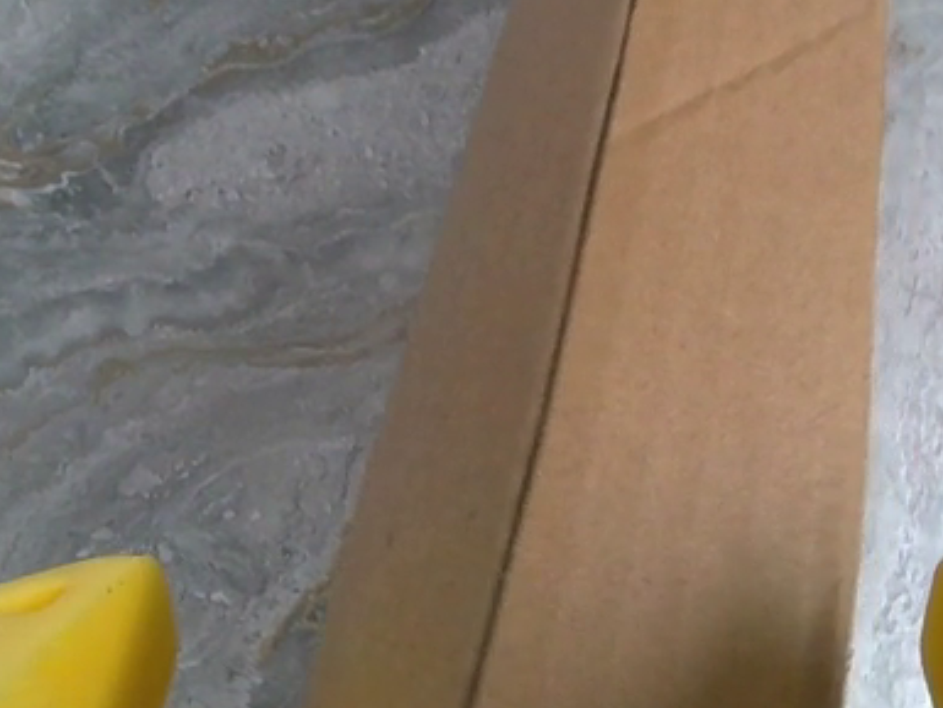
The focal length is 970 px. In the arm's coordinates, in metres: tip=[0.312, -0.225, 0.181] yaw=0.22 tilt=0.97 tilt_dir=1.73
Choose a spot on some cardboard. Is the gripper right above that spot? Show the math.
Cardboard: pixel (584, 640)
Going straight down, the gripper lands at: (547, 613)
Offset right in the image ≈ 0.004 m
Offset up in the image ≈ -0.002 m
Image right, in the arm's axes = (cos(yaw), sin(yaw)) = (cos(0.22), sin(0.22)) = (0.976, 0.218)
Image up, in the arm's axes = (-sin(yaw), cos(yaw)) = (-0.218, 0.976)
Move = offset right * image right + offset up * image up = 0.004 * (0.976, 0.218) + (-0.002) * (-0.218, 0.976) = (0.004, -0.001) m
Target = tip + move = (0.312, -0.225) + (0.004, -0.001) = (0.316, -0.226) m
Length of the move = sqrt(0.004^2 + (-0.001)^2) = 0.004 m
Lined up (within 0.02 m)? 0.004 < 0.02, so yes
